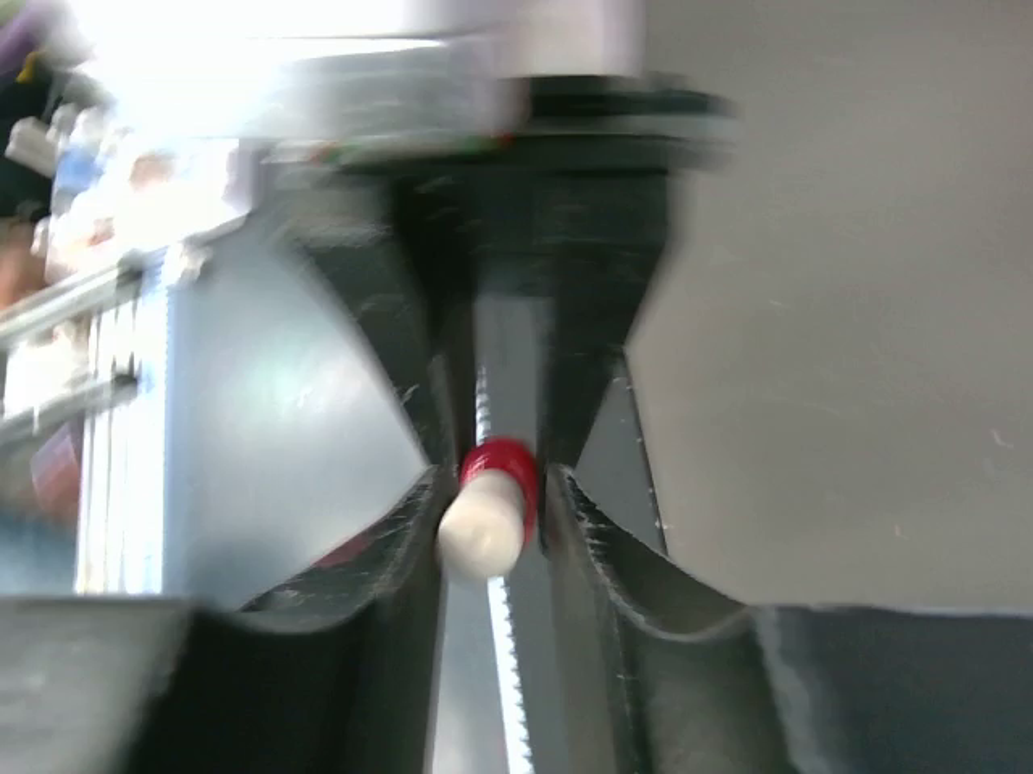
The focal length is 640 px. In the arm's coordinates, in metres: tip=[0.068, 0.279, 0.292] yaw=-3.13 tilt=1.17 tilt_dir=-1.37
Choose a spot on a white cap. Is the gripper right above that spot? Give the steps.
White cap: pixel (481, 523)
Spot straight below the gripper: (500, 478)
Error right in the picture ≈ 0.009 m (measured in the arm's xy plane; from this camera angle, the point appears left of the landing spot)
Error up in the picture ≈ -0.012 m
Picture right, in the arm's axes = (cos(yaw), sin(yaw)) = (cos(-3.13), sin(-3.13)) = (-1.000, -0.012)
Picture up, in the arm's axes = (-sin(yaw), cos(yaw)) = (0.012, -1.000)
Move = error right × picture right + error up × picture up = 0.009 × (-1.000, -0.012) + (-0.012) × (0.012, -1.000) = (-0.009, 0.012) m
New position = tip + move = (0.068, 0.279) + (-0.009, 0.012) = (0.059, 0.291) m
Distance to move = √((-0.009)² + 0.012²) = 0.015 m
Lined up (within 0.02 m)? 0.015 < 0.02, so yes
